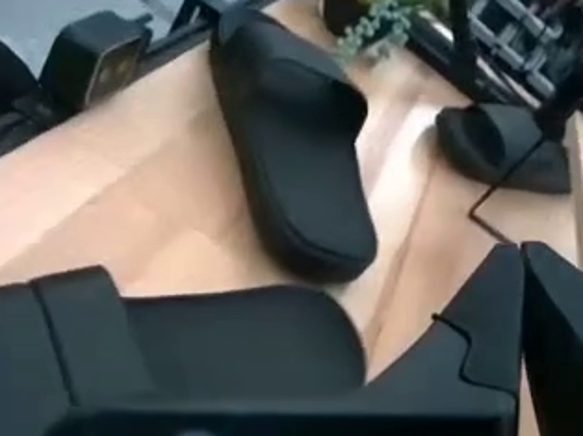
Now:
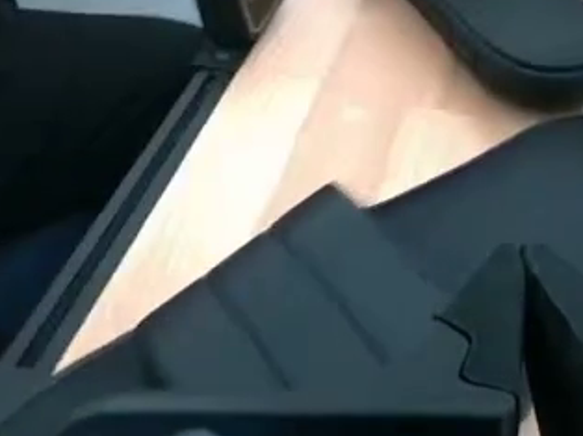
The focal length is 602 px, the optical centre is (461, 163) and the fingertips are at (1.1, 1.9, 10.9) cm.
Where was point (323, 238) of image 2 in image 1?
[74, 309]
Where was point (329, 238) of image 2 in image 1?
[79, 311]
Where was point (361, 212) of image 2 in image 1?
[119, 300]
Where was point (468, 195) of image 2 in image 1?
[208, 322]
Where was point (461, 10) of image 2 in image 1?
[269, 168]
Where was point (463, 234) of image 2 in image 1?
[188, 350]
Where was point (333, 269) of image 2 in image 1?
[74, 337]
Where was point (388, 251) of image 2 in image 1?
[129, 343]
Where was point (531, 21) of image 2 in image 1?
[318, 202]
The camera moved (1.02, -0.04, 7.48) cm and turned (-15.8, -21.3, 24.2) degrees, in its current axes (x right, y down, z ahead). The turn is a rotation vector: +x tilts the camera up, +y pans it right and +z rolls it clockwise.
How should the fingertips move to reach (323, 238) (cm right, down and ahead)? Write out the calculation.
Same point in image 1: (74, 309)
Lens distortion: small
With the camera's turn undone = (74, 309) rotated by (15.8, 21.3, -24.2) degrees = (388, 214)
Disparity in x = 388 - 323 = 65 px
Pixels from centre = 388 - 461 = -73 px
Depth = (focal length · move right - pixels from centre · move ahead) / disparity = (602 · 1.02 - (-73) · 7.48) / 65 = (614.04 - (-546.04)) / 65 = 1160.08 / 65 = 17.8 cm
Right of the camera = (x - centre x) · depth / focal length = (323 - 461) · 17.8 / 602 = -4.1 cm
Down from the camera = (y - centre y) · depth / focal length = (238 - 163) · 17.8 / 602 = 2.2 cm
From the fingertips = (right, down, depth) - fingertips = (-4.1, 2.2, 17.8) - (1.1, 1.9, 10.9) = (-5.2, 0.3, 6.9) cm
Is that point where the fingertips would close? no
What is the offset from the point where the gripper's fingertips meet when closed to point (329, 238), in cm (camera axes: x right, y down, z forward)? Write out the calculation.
Same point in image 1: (79, 311)
Lens distortion: small
With the camera's turn undone = (79, 311) rotated by (15.8, 21.3, -24.2) degrees = (392, 214)
Disparity in x = 392 - 329 = 63 px
Pixels from centre = 392 - 461 = -69 px
Depth = (focal length · move right - pixels from centre · move ahead) / disparity = (602 · 1.02 - (-69) · 7.48) / 63 = (614.04 - (-516.12)) / 63 = 1130.16 / 63 = 17.9 cm
Right of the camera = (x - centre x) · depth / focal length = (329 - 461) · 17.9 / 602 = -3.9 cm
Down from the camera = (y - centre y) · depth / focal length = (238 - 163) · 17.9 / 602 = 2.2 cm
From the fingertips = (right, down, depth) - fingertips = (-3.9, 2.2, 17.9) - (1.1, 1.9, 10.9) = (-5.0, 0.3, 7.0) cm
Is that point where the fingertips would close? no
